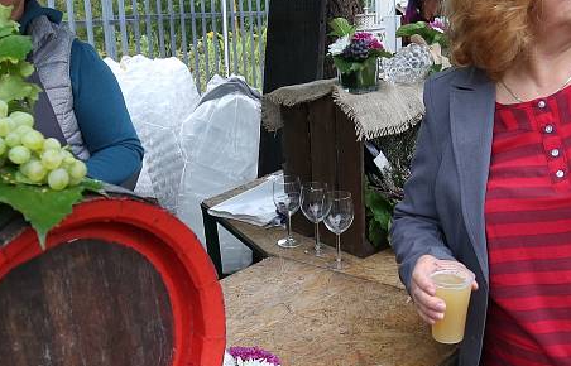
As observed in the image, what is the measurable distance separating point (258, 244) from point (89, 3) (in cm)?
515

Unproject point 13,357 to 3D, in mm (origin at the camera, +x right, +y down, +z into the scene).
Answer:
(-273, 176, 718)

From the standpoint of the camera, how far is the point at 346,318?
195 centimetres

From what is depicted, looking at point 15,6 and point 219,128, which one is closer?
point 15,6

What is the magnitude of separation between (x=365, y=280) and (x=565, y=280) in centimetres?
92

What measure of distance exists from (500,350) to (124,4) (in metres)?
6.70

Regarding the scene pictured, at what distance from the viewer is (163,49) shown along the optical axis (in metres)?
7.91

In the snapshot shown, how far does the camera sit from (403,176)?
99.6 inches

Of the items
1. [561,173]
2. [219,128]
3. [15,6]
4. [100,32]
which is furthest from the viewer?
[100,32]

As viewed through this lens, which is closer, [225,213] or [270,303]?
[270,303]

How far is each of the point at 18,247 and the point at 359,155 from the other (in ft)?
5.77

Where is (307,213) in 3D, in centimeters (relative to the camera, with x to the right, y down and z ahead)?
(8, 10, 232)

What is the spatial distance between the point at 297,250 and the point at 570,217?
132 centimetres

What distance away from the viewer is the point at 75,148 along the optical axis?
1.95m

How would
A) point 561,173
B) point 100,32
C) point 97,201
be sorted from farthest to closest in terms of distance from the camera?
point 100,32 > point 561,173 > point 97,201

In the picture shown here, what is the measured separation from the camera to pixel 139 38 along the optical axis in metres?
7.50

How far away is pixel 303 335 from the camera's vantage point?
1.86m

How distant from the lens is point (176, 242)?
2.62 ft

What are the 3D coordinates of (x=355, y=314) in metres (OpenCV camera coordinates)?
(0.20, 0.38, 1.97)

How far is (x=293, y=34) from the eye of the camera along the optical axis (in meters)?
4.16

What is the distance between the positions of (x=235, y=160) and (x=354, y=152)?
211 centimetres

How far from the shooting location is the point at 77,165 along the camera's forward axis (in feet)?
2.29

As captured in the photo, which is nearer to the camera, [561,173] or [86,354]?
[86,354]
